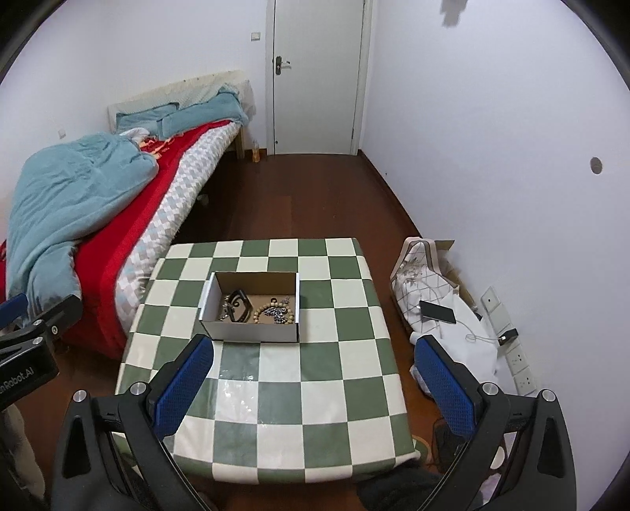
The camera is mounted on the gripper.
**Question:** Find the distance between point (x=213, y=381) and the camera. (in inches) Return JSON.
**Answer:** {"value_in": 15.1}

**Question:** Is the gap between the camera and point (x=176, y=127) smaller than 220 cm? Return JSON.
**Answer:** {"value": true}

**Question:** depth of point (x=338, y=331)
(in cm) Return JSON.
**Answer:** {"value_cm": 47.6}

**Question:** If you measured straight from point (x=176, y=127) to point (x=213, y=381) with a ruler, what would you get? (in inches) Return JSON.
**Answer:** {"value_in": 76.5}

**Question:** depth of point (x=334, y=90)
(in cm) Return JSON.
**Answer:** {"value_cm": 183.5}

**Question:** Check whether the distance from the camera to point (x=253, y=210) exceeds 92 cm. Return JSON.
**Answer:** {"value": true}

